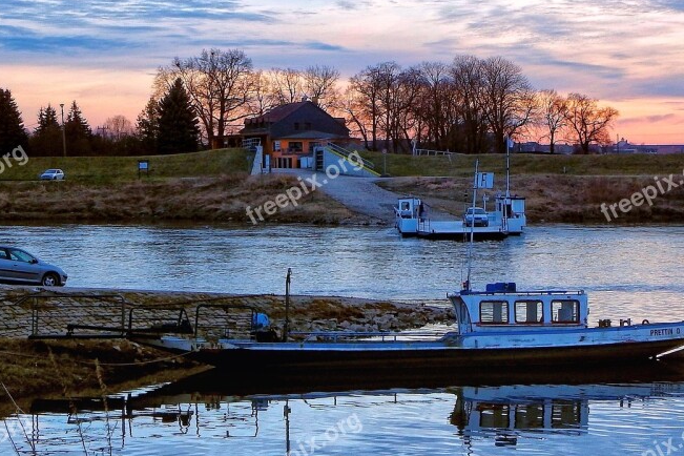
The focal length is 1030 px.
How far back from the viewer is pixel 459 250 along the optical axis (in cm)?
6892

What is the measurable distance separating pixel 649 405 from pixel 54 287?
73.4ft

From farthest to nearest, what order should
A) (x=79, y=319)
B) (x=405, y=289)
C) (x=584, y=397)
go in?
(x=405, y=289), (x=79, y=319), (x=584, y=397)

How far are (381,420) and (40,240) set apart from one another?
177 ft

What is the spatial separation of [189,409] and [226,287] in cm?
2058

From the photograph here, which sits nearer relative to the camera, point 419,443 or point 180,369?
point 419,443

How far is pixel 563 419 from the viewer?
85.7ft

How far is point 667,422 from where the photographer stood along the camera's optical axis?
83.8ft

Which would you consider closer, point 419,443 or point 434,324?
point 419,443

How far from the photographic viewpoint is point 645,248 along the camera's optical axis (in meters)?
69.5

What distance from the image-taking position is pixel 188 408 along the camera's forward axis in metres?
26.5

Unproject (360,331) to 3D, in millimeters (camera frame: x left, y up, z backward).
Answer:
(-658, -3603, -36010)

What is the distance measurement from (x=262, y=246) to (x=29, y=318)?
37.0 metres

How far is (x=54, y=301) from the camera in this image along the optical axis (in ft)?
117

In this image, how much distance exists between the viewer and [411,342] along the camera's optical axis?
1212 inches

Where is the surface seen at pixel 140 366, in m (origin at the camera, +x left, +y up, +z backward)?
(5.88, -4.03, -30.10)

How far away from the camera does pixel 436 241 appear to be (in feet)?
256

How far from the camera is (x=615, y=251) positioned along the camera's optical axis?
6727 centimetres

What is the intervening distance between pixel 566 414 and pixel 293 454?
800cm

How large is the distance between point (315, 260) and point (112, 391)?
33.5 metres

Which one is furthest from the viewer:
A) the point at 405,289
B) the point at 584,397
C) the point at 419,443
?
the point at 405,289

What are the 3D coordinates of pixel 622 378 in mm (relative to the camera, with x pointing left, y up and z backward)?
(-8450, -4542, -31258)
